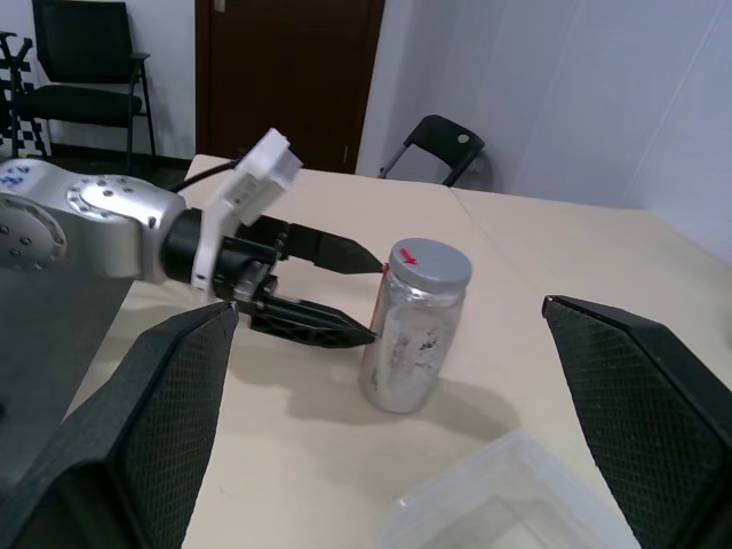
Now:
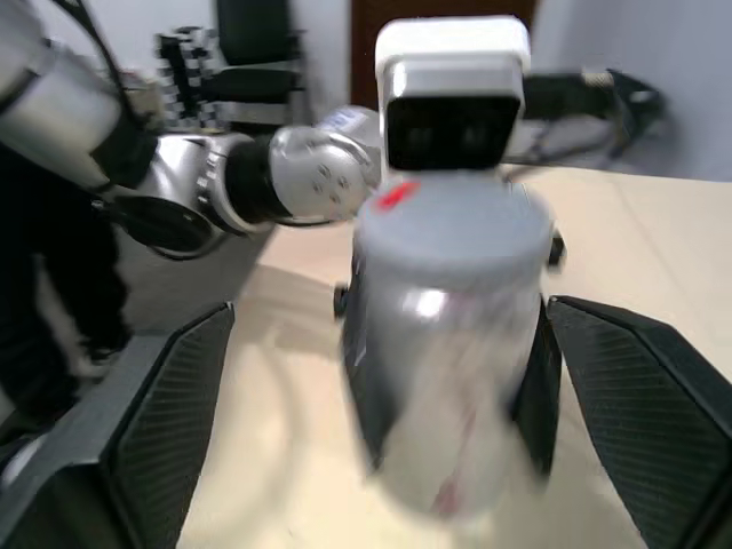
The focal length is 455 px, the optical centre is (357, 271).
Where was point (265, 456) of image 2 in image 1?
hidden
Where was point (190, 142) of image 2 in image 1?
moved
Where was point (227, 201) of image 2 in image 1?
moved
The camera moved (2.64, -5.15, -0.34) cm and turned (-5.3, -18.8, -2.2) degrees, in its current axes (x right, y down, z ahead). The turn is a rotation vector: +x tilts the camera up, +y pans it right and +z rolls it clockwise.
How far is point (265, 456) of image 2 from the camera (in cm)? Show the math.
Same point in image 1: hidden, so can't triangulate
Depth: about 27.6 cm
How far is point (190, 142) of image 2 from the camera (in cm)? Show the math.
Same point in image 1: it moved, so can't triangulate
Depth: about 29.8 cm
